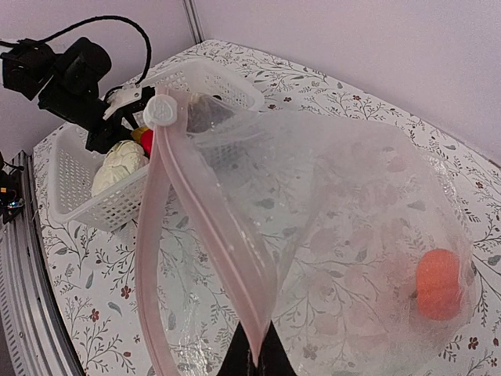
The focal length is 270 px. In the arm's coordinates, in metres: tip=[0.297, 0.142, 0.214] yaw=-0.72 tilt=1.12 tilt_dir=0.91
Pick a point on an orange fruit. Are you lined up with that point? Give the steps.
Orange fruit: pixel (438, 283)
Where the gripper would land if it went straight down: (279, 352)
Gap right in the image ≈ 0.186 m
Gap up in the image ≈ 0.042 m
Image right, in the arm's axes = (cos(yaw), sin(yaw)) = (cos(-0.72), sin(-0.72)) = (0.752, -0.659)
Image up, in the arm's axes = (-sin(yaw), cos(yaw)) = (0.659, 0.752)
Move = gap right × image right + gap up × image up = 0.186 × (0.752, -0.659) + 0.042 × (0.659, 0.752) = (0.168, -0.091) m
New position = tip + move = (0.297, 0.142) + (0.168, -0.091) = (0.465, 0.051) m
Length of the move = √(0.168² + (-0.091)²) = 0.191 m
Lined up (within 0.02 m)? 0.191 ≥ 0.02, so no
